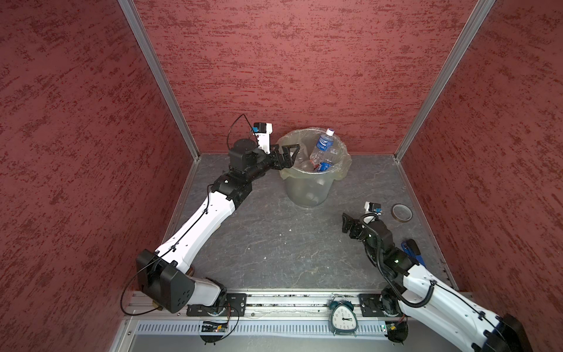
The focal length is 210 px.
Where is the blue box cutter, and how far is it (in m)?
(410, 246), 0.854 m
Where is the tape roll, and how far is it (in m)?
(401, 212), 1.003 m
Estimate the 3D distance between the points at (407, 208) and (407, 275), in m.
0.528
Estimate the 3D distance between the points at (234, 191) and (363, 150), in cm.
94.9
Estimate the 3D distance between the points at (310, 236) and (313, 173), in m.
0.313
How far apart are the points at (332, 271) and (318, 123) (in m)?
0.694
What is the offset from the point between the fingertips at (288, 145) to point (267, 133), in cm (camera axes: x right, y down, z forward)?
-6.0, -2.6, -8.8
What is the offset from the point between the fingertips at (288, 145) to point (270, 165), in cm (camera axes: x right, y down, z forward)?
-5.2, 6.7, -7.9
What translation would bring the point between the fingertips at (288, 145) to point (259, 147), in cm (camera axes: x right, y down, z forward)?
-8.5, 1.7, -8.7
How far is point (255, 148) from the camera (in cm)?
54.4
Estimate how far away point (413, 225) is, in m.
0.963
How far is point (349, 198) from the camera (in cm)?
105.2
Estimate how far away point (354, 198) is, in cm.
105.8
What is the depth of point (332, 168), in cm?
80.2
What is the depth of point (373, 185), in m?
1.106
